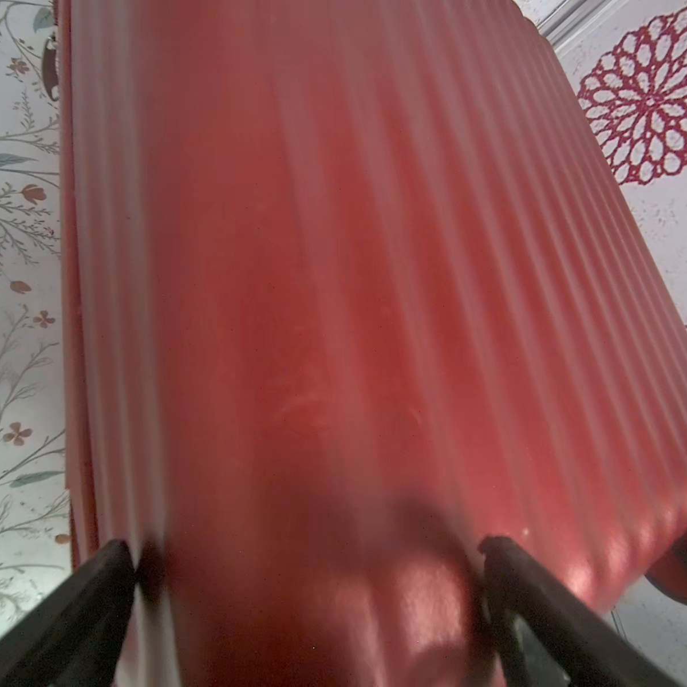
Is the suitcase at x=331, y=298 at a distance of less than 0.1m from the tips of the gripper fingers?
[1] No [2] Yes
2

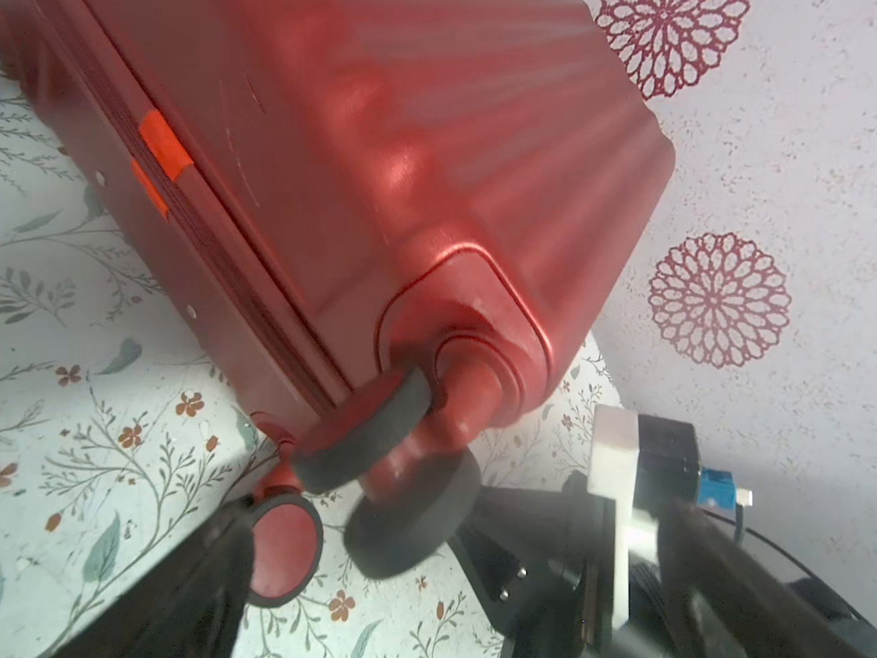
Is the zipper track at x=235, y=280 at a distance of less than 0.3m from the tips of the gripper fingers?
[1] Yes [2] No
1

